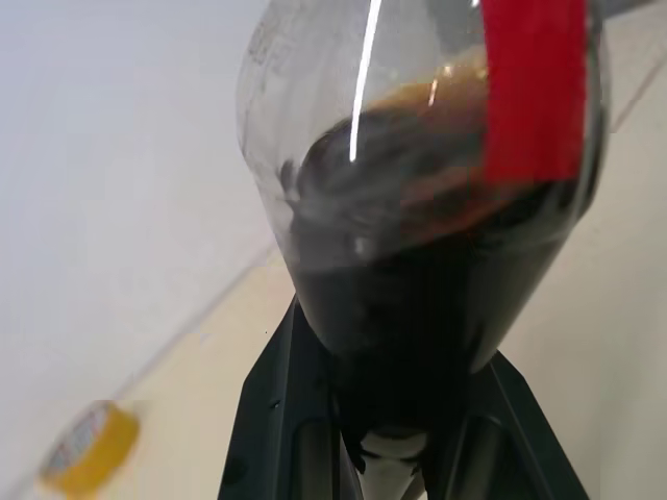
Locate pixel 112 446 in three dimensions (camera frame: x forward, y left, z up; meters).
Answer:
(0.386, 0.209, -0.184)

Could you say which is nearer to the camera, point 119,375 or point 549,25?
point 549,25

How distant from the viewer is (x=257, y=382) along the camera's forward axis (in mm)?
66

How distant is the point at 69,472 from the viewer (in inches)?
14.64

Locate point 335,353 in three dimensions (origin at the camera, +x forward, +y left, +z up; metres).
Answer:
(0.064, 0.000, -0.016)

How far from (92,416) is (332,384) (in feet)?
1.468

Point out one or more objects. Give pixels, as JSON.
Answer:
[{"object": "drink", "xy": [417, 282]}]

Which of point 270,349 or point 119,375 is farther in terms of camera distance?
point 119,375

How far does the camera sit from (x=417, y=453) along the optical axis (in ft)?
0.224

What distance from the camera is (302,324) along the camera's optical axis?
0.242ft

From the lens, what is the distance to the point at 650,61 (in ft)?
1.392

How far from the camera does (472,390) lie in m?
0.066

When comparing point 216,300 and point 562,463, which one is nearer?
point 562,463

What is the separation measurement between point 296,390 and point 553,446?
0.128ft

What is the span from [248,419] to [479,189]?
1.83 inches

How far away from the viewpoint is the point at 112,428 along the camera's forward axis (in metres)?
0.399

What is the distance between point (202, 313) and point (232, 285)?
2.13 inches

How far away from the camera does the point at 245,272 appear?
584 mm
